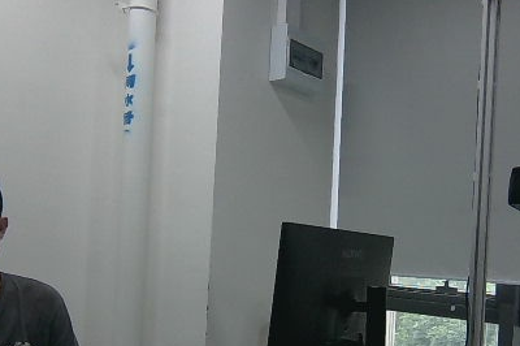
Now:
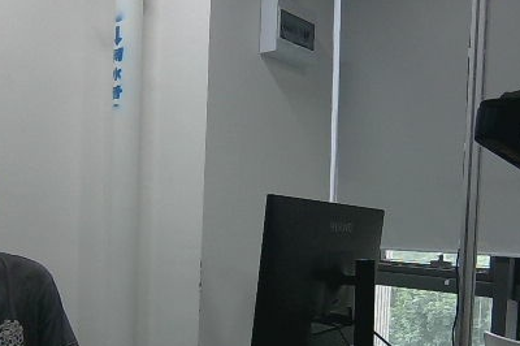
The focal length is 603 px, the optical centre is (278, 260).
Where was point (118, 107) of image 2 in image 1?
[129, 132]
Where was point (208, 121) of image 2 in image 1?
[218, 147]
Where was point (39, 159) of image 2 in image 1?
[50, 182]
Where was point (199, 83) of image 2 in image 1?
[209, 110]
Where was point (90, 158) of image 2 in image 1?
[100, 181]
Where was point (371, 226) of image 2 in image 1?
[381, 254]
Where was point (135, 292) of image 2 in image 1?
[142, 314]
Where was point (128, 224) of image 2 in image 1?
[136, 247]
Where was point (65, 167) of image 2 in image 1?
[75, 190]
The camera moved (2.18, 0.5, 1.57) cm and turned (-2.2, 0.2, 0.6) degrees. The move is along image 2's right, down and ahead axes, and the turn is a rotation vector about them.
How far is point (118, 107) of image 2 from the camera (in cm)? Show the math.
Match in image 1: (129, 132)
Lens distortion: small
Corrected for the turn = (129, 132) rotated by (2.2, -0.2, -0.6) degrees = (124, 109)
Shift in x = 124 − 118 = 6 px, too small to triangulate
Depth ≈ 254.4 cm
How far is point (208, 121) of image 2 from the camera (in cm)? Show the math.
Match in image 1: (218, 147)
Lens distortion: small
Corrected for the turn = (218, 147) rotated by (2.2, -0.2, -0.6) degrees = (214, 123)
Shift in x = 214 − 208 = 6 px, too small to triangulate
Depth ≈ 240.2 cm
